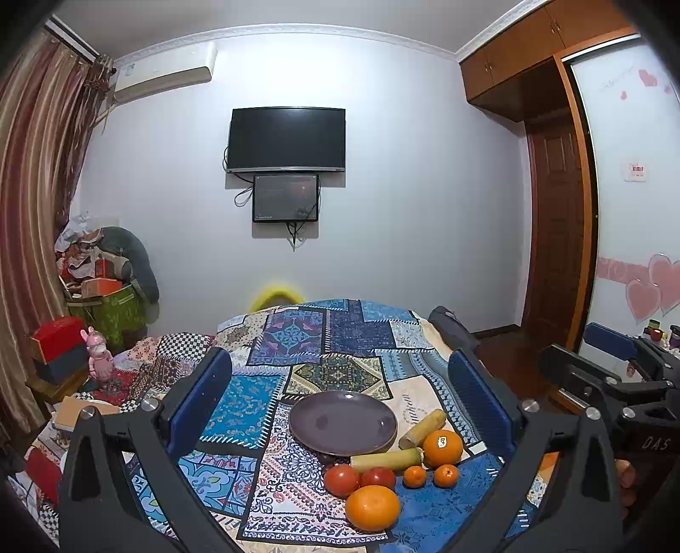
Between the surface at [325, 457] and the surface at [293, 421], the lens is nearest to the surface at [325, 457].
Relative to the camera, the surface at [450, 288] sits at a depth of 1.90m.
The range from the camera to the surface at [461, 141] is 1.71m.
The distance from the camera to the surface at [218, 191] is 1.46m.
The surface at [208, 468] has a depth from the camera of 0.27m.
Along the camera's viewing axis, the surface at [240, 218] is 1.52m out.
